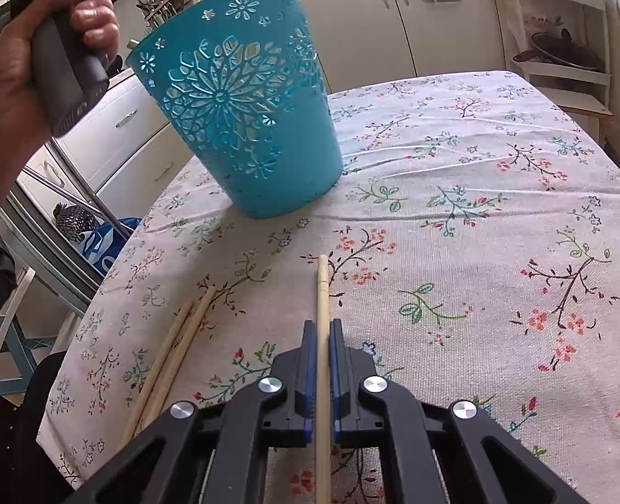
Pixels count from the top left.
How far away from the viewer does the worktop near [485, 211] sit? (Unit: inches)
5.6 in
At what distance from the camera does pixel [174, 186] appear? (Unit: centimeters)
35.4 cm
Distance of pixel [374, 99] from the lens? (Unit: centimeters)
31.1 cm
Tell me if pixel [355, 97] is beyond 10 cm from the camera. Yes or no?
Yes
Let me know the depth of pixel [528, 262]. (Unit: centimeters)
10.9 cm
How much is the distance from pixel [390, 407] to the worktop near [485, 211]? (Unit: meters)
0.128 m
